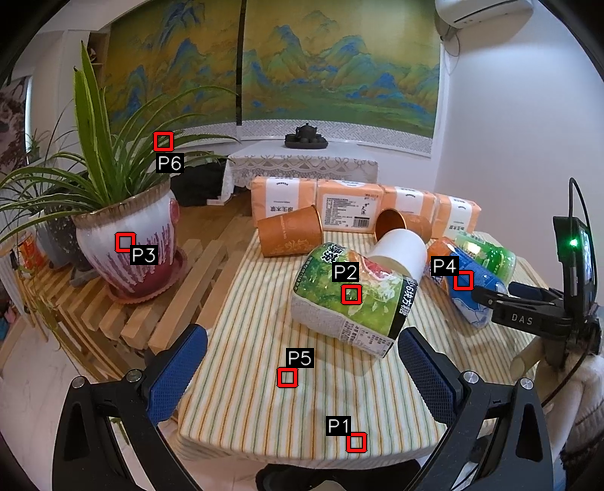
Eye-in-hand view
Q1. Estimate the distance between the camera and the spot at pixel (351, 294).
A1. 179mm

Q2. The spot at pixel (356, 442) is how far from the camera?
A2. 138mm

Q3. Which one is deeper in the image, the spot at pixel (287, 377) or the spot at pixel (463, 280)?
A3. the spot at pixel (463, 280)

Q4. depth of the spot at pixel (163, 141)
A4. 235mm

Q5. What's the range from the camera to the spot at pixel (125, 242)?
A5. 207mm

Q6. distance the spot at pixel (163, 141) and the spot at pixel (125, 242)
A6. 138mm

